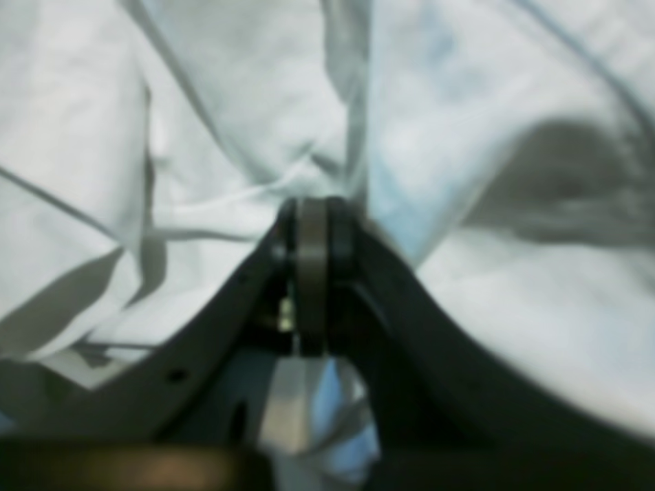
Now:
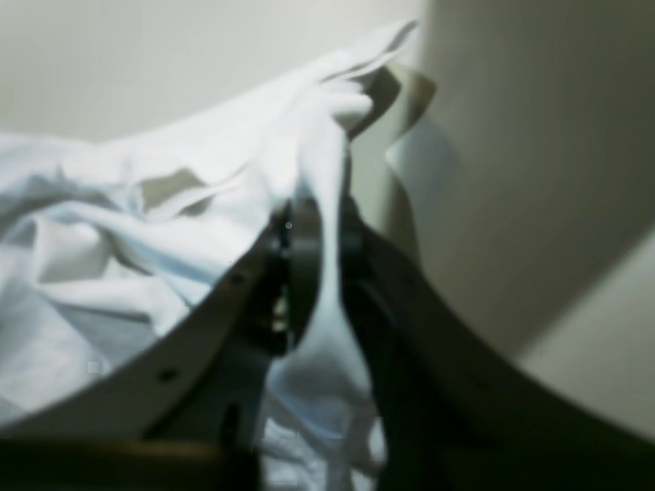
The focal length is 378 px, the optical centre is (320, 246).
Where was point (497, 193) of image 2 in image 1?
out of view
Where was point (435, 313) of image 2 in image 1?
on the gripper
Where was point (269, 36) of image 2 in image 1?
out of view
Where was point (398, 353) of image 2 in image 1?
on the gripper
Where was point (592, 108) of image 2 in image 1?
out of view
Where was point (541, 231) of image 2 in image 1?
out of view
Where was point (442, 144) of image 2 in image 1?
out of view
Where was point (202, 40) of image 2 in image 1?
out of view
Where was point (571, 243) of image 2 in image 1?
out of view
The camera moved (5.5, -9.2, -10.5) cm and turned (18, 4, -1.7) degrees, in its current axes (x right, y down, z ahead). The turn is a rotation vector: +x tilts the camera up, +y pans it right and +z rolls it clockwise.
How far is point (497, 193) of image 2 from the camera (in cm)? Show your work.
Match in image 1: out of view, so can't triangulate
Depth ≈ 19.2 cm
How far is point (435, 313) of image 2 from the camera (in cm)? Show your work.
Match in image 1: it moves with the camera, so can't triangulate
Depth ≈ 7.3 cm
